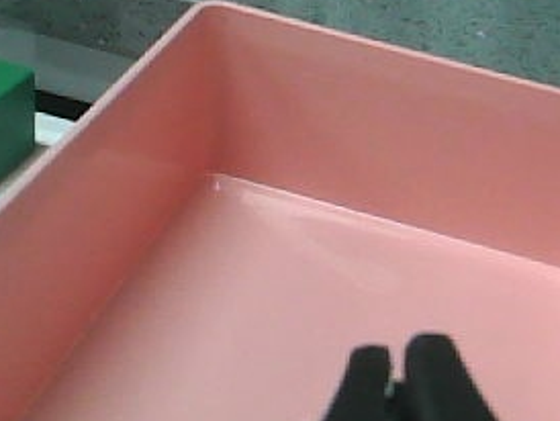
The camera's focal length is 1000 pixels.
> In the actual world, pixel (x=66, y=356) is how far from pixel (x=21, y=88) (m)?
0.160 m
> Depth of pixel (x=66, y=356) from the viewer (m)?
0.442 m
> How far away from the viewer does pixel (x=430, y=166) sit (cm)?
51.9 cm
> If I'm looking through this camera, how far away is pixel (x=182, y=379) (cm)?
44.0 cm
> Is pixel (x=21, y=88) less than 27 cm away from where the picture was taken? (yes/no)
No
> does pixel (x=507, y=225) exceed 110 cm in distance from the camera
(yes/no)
No
